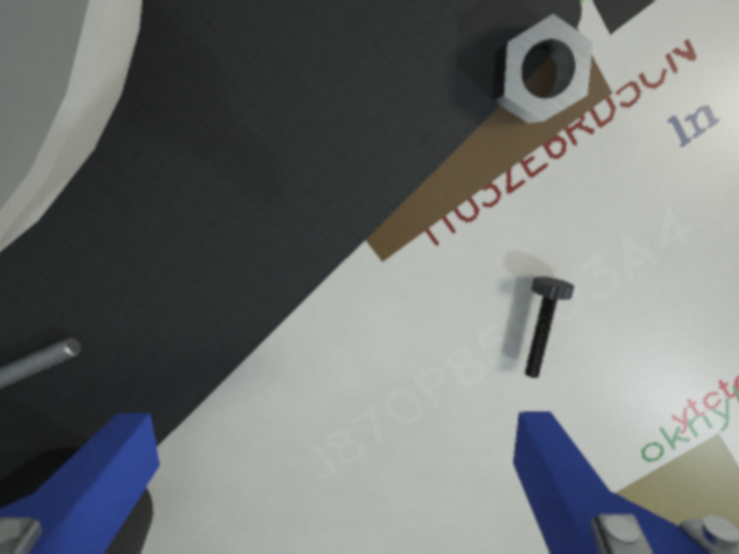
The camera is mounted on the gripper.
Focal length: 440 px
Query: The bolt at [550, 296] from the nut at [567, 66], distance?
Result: Approximately 0.075m
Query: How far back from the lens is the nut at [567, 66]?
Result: Approximately 0.137m
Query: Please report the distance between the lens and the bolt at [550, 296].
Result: Approximately 0.153m
